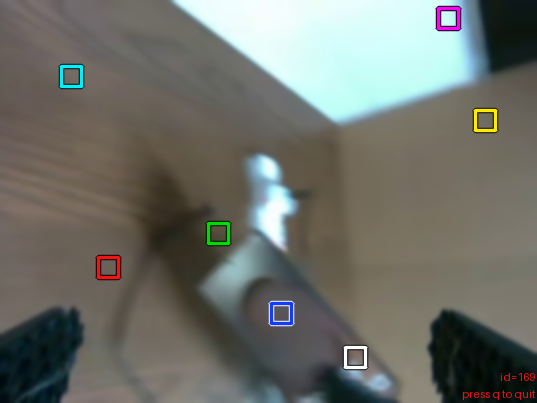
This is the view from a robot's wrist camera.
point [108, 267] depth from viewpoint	38.9 cm.
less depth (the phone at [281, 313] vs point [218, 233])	The phone at [281, 313].
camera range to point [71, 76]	39.1 cm.
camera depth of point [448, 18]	65.9 cm.
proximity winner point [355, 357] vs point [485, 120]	Point [355, 357].
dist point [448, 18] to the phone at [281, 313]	64.0 cm.
